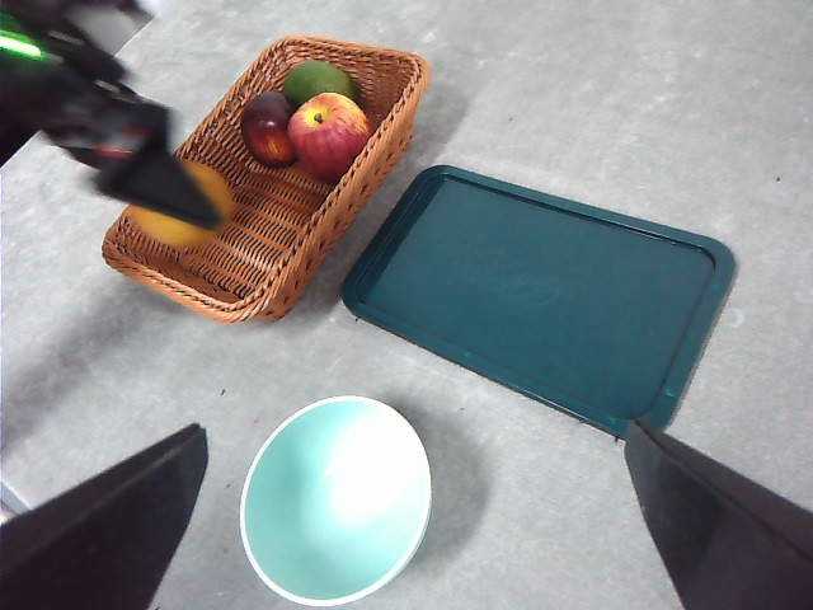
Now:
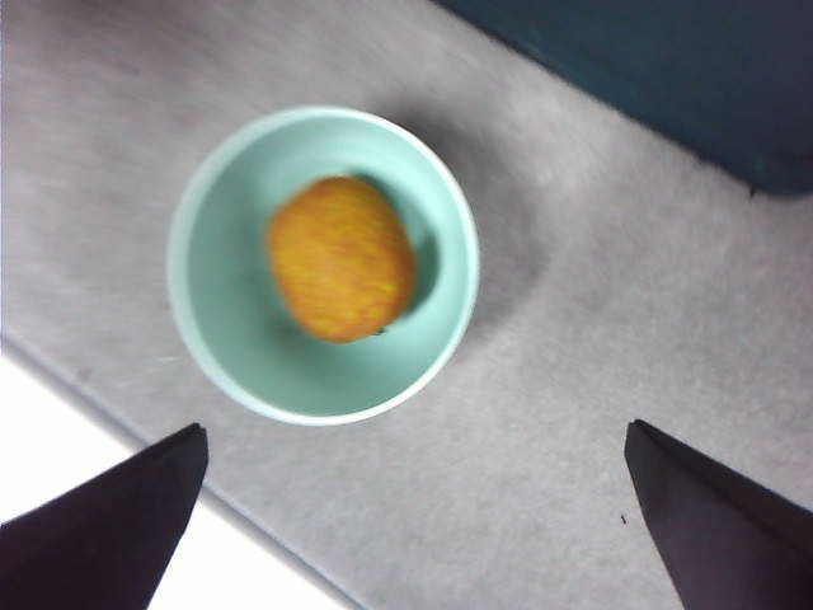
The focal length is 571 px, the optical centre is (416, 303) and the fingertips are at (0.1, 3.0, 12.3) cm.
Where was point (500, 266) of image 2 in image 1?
[459, 501]
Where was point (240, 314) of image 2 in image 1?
[277, 537]
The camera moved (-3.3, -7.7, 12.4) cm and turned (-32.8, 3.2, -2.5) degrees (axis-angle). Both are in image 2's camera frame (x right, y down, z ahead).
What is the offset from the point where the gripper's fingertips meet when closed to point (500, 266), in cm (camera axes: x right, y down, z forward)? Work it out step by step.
Match in image 1: (459, 501)
Lens distortion: small
Without the rotation = (459, 501) rotated by (32.8, -3.2, 2.5) degrees = (424, 165)
Parallax in y = 165 - 266 = -101 px
Pixels from centre = 165 - 303 = -138 px
Depth = (focal length · move down - pixels from centre · move ahead) / parallax = (571 · (-7.7) - (-138) · 12.4) / (-101) = (-4396.7 - (-1711.2)) / (-101) = -2685.5 / (-101) = 26.6 cm
Right of the camera = (x - centre x) · depth / focal length = (500 - 416) · 26.6 / 571 = 3.9 cm
Down from the camera = (y - centre y) · depth / focal length = (266 - 303) · 26.6 / 571 = -1.7 cm
Offset = (right, down, depth) - fingertips = (3.9, -1.7, 26.6) - (0.1, 3.0, 12.3) = (3.8, -4.7, 14.3) cm
Between the fingers? no
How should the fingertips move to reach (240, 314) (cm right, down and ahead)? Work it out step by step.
Match in image 1: (277, 537)
Lens distortion: small
Without the rotation = (277, 537) rotated by (32.8, -3.2, 2.5) degrees = (248, 191)
Parallax in y = 191 - 314 = -123 px
Pixels from centre = 191 - 303 = -112 px
Depth = (focal length · move down - pixels from centre · move ahead) / parallax = (571 · (-7.7) - (-112) · 12.4) / (-123) = (-4396.7 - (-1388.8)) / (-123) = -3007.9 / (-123) = 24.5 cm
Right of the camera = (x - centre x) · depth / focal length = (240 - 416) · 24.5 / 571 = -7.6 cm
Down from the camera = (y - centre y) · depth / focal length = (314 - 303) · 24.5 / 571 = 0.5 cm
Offset = (right, down, depth) - fingertips = (-7.6, 0.5, 24.5) - (0.1, 3.0, 12.3) = (-7.7, -2.5, 12.2) cm
Between the fingers? no
